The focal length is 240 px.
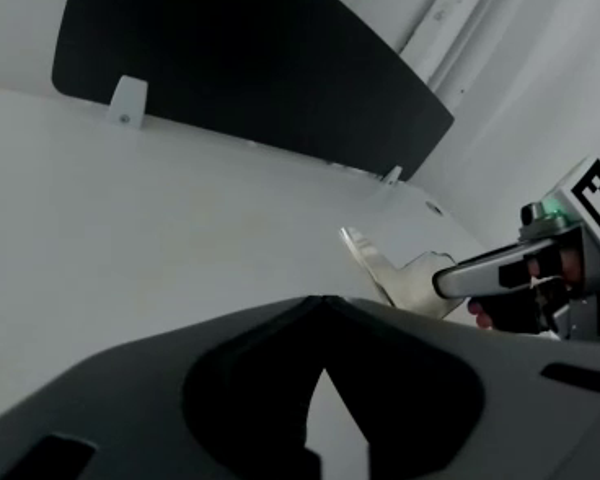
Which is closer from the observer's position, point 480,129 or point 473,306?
point 473,306

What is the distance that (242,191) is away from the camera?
0.28 meters

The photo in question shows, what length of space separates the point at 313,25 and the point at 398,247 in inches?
13.86

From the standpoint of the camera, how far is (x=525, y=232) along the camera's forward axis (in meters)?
0.19

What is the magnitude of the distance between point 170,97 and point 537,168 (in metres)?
1.02

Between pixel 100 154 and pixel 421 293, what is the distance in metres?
0.33

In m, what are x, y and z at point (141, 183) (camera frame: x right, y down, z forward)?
(-0.153, -0.047, 0.211)

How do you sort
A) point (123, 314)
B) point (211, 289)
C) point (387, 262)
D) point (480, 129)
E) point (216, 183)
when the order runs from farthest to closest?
point (480, 129)
point (216, 183)
point (387, 262)
point (211, 289)
point (123, 314)

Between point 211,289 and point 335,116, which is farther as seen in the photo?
point 335,116

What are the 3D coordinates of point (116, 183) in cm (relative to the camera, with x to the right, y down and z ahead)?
(-16.8, -4.3, 19.5)

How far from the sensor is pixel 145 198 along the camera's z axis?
0.20 metres

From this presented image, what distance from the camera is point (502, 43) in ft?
1.59

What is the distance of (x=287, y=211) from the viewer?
305 mm

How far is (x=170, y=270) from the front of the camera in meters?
0.18

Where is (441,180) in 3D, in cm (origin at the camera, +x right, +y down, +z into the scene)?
(55.5, -21.7, 85.4)

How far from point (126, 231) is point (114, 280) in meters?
0.04

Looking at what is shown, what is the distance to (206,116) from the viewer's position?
0.28 m

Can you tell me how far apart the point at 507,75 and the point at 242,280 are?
1032mm

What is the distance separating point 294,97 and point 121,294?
0.31 metres

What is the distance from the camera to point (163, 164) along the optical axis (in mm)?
245

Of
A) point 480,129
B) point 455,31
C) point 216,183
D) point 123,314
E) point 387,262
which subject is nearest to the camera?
point 123,314

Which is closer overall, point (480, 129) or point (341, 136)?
point (341, 136)

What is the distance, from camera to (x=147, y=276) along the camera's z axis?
0.17 metres
